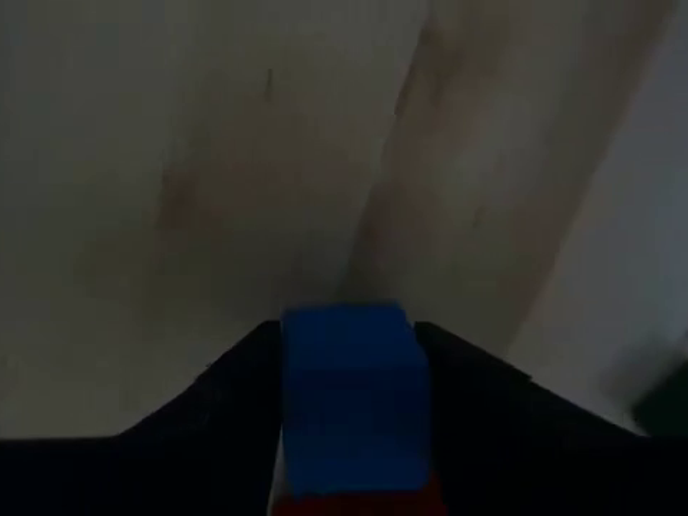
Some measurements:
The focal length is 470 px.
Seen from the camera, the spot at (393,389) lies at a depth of nine centimetres.
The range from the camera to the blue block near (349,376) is nine centimetres.
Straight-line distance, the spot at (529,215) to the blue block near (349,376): six centimetres.
